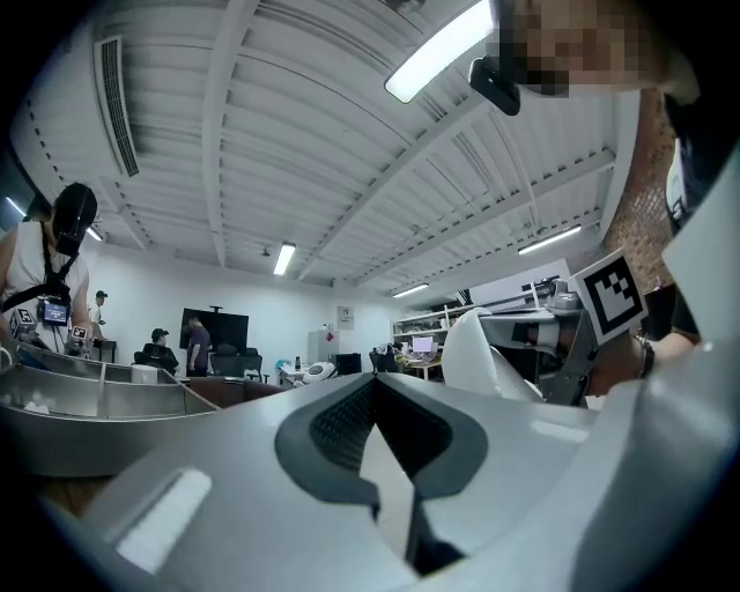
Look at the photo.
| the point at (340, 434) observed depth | 2.7 inches |
